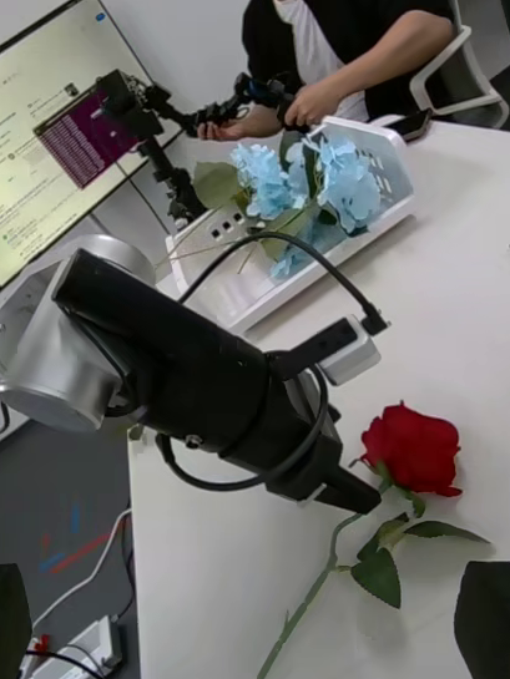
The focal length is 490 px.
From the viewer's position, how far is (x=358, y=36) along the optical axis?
1.134m

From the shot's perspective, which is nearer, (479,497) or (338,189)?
(479,497)

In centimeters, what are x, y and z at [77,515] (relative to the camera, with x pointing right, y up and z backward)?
(-71.9, -71.5, -195.5)

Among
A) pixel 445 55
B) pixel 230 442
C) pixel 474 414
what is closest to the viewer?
pixel 230 442

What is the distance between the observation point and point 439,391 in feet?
1.586

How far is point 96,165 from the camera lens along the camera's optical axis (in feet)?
6.666

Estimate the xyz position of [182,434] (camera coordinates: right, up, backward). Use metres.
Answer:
(-0.050, -0.065, -0.334)

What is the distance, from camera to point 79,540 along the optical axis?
1840 millimetres

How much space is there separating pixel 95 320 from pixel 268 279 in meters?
0.560

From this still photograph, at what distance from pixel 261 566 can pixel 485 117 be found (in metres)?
1.507

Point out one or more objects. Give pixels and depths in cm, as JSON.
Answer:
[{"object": "blue flowers", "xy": [307, 183], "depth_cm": 73.3}]

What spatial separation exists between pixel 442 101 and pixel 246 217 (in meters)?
0.836

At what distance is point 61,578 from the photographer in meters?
1.739

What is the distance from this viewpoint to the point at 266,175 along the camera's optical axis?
31.01 inches

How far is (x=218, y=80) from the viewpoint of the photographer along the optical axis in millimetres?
2332

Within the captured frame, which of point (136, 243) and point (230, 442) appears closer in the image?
point (230, 442)

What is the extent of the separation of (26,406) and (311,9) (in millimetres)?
1216

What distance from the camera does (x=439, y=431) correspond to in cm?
39.4
